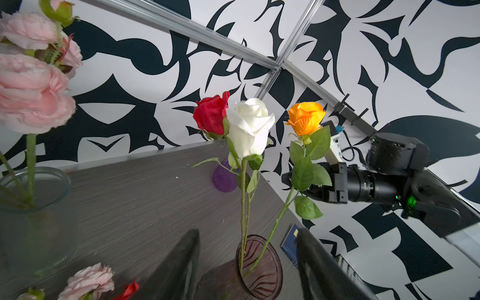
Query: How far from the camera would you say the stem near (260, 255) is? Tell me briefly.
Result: It's 322 millimeters away.
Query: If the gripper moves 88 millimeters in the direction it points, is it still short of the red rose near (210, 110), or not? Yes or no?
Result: Yes
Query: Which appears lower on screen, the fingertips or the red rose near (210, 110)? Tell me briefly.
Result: The fingertips are lower in the picture.
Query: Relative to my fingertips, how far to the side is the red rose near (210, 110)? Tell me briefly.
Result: Around 43 millimeters to the left.
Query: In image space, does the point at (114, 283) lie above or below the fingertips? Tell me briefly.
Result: In the photo, the point at (114, 283) is below the fingertips.
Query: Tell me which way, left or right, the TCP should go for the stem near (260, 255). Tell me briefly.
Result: Right for the stem near (260, 255).
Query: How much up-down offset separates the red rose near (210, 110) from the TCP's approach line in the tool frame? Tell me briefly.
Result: I'd say 26 millimeters up.
